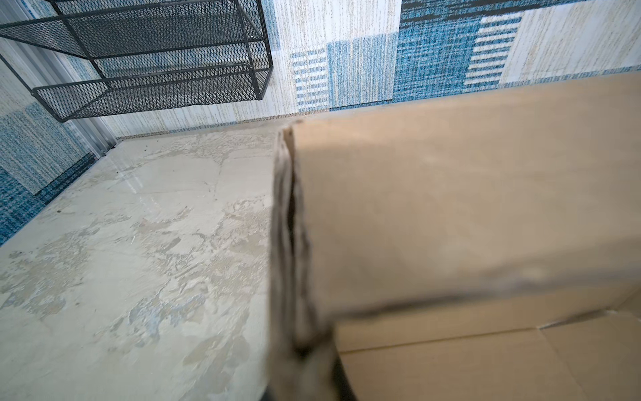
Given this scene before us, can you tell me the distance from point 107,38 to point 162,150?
19.4 centimetres

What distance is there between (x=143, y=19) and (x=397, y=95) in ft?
1.568

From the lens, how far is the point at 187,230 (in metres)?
0.261

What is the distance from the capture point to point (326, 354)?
0.224ft

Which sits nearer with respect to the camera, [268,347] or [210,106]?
[268,347]

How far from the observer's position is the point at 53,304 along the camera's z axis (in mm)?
214

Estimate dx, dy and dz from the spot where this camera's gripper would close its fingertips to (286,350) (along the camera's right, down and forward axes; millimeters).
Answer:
(-6, -5, -24)

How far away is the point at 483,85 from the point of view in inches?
17.89

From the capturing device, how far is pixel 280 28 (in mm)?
396

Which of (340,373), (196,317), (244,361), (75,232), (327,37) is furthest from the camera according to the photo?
(327,37)

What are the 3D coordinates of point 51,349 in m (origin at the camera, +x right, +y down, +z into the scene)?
(-0.210, 0.120, 0.184)

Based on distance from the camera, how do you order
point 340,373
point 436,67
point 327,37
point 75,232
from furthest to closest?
point 436,67 → point 327,37 → point 75,232 → point 340,373

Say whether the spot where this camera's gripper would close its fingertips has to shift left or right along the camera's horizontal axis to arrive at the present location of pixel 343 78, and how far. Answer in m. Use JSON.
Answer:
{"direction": "right", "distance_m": 0.071}

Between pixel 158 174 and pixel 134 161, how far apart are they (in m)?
0.083

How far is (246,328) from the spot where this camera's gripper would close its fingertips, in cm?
10.6

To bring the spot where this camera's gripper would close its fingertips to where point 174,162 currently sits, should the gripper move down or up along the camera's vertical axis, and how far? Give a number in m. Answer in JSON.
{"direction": "up", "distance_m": 0.099}

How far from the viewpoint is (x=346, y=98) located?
0.466 metres

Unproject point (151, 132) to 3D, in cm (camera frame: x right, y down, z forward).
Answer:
(-35.0, -12.7, 50.2)

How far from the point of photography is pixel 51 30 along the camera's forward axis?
363 mm

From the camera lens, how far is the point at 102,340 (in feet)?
0.603

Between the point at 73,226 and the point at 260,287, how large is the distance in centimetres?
28.2

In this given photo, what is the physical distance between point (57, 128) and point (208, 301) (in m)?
0.505

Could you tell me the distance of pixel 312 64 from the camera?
1.411 feet

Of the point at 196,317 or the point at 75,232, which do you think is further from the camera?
the point at 75,232

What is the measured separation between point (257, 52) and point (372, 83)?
226 mm

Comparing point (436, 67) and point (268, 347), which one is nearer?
point (268, 347)

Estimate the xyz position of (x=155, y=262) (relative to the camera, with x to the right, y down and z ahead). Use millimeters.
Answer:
(-158, 67, 233)
